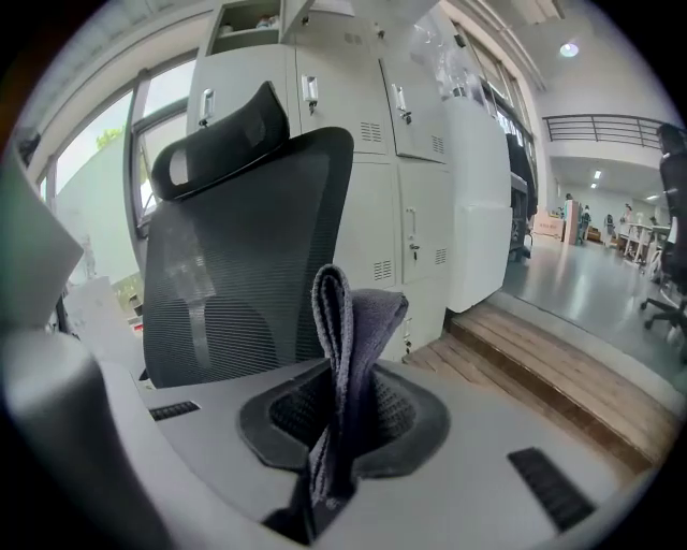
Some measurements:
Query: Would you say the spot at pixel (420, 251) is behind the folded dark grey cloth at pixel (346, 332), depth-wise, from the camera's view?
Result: Yes.
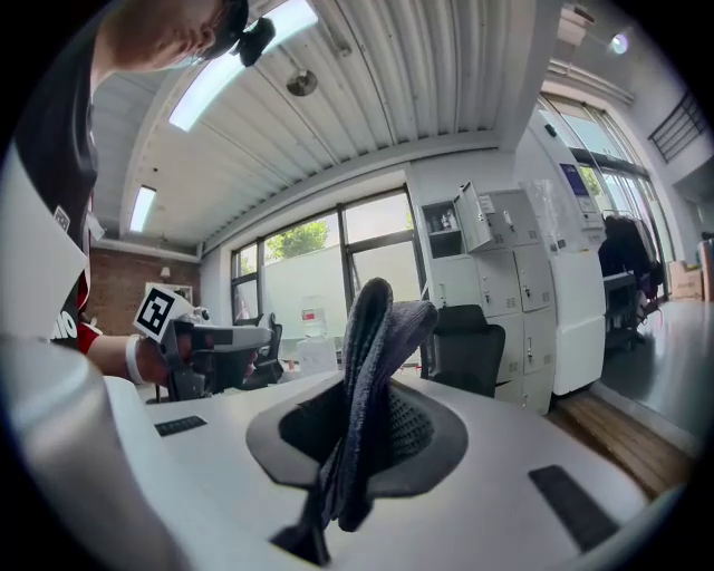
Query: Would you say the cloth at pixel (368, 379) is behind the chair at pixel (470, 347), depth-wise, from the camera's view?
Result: No.
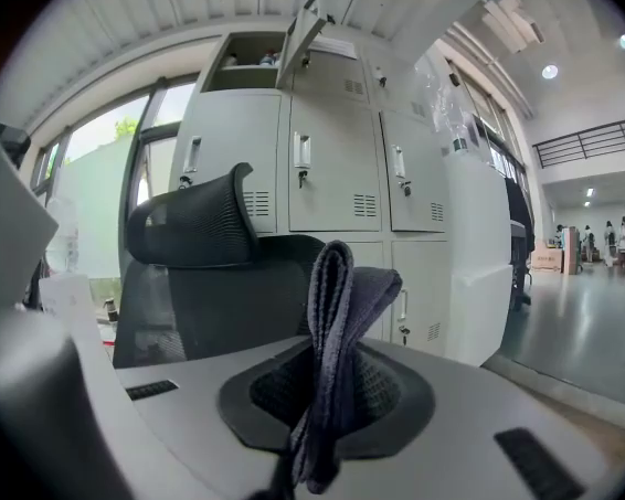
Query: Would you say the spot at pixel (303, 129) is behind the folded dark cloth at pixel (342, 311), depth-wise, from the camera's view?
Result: Yes.
